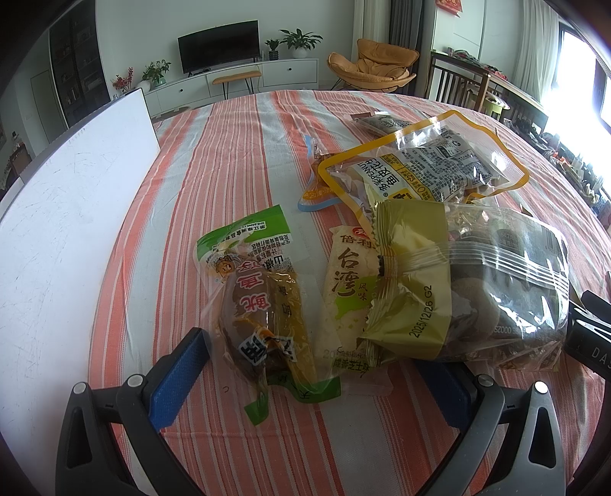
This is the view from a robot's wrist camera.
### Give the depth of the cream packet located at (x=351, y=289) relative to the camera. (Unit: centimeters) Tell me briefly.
11.2 cm.

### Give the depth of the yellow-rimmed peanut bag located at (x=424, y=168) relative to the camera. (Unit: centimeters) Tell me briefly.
12.8 cm.

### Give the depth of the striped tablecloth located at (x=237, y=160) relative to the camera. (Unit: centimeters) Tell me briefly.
21.5 cm.

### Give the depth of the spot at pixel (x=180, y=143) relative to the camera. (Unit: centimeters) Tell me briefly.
25.9 cm.

